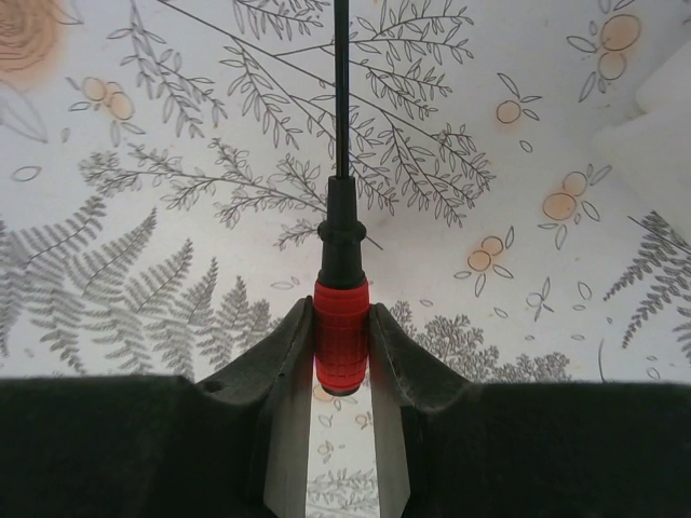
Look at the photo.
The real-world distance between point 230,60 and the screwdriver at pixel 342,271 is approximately 8.5 centimeters.
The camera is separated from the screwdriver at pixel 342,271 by 12.9 centimeters.
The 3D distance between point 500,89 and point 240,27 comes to 9.3 centimeters.
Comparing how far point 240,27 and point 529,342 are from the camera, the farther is point 529,342.
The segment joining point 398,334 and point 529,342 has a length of 10.8 centimeters.
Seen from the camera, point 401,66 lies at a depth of 14.7 centimeters.
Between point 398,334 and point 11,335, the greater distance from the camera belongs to point 11,335.
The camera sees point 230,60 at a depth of 14.8 centimeters.
